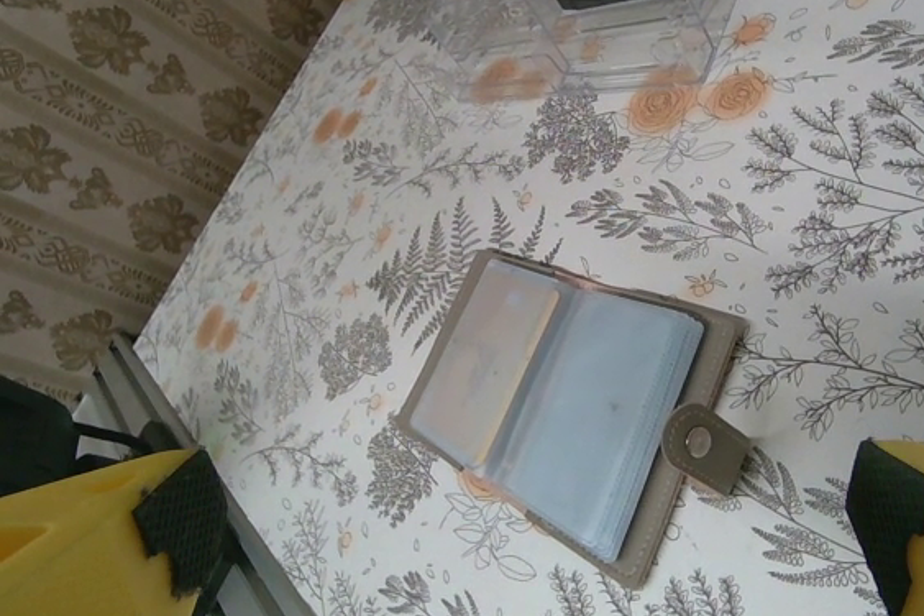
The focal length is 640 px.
(1) What's the horizontal offset of the pale card at (484,363) from the tool tip in this view?
A) left 2 cm B) right 2 cm
Solution: A
(2) What distance is the card holder at (567,404) from the robot's fingertips?
A) 18 cm B) 5 cm C) 9 cm D) 2 cm
Solution: A
(3) Is the pale card at (484,363) still farther away than 29 cm along the line the tool tip is pointing?
A) No B) Yes
Solution: A
